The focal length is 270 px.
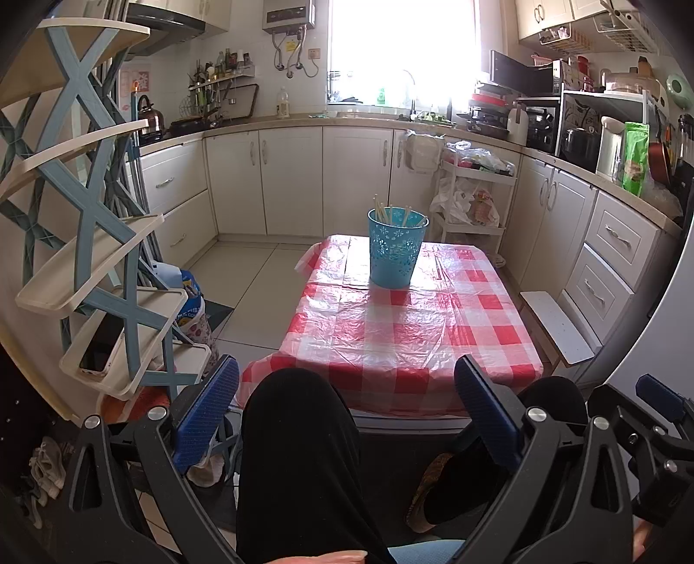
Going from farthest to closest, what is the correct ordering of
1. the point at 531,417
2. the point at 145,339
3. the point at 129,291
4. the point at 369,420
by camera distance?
the point at 369,420 > the point at 145,339 > the point at 129,291 > the point at 531,417

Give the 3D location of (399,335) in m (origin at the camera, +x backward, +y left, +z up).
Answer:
(-0.496, -0.104, -0.101)

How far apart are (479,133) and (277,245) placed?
1423mm

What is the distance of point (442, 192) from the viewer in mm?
1212

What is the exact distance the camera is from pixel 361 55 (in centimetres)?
141.9

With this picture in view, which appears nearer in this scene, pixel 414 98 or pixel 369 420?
pixel 369 420

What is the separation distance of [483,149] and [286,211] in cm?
116.3

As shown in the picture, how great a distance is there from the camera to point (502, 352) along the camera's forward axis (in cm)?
44.4

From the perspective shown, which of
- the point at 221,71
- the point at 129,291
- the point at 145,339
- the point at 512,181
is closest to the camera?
the point at 129,291

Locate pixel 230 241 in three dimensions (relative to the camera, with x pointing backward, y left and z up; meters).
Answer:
(-1.724, 0.792, 0.279)

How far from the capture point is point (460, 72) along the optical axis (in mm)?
1338

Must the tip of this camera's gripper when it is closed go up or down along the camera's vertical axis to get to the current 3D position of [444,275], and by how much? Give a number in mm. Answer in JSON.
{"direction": "up", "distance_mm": 53}

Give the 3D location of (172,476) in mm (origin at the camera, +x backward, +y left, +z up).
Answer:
(-42, 42, -48)

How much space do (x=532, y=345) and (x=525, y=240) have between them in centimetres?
99.9

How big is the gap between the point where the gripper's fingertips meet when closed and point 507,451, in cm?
8.9

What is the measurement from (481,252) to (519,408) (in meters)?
0.82

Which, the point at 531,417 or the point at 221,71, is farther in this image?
the point at 221,71

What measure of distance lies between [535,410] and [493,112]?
1.82 m

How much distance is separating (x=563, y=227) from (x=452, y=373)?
96.3 centimetres

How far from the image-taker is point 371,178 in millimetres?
1397

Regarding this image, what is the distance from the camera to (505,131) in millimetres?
1141

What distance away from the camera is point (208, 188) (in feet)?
4.90

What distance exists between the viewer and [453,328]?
20.07 inches

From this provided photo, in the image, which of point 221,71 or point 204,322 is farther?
point 221,71

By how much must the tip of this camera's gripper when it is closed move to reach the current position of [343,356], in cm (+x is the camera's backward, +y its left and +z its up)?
(-31.4, 0.3, -9.3)

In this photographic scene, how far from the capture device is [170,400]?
373 mm

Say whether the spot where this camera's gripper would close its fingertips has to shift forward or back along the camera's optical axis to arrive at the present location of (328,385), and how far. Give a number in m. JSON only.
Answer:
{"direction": "forward", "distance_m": 0.201}
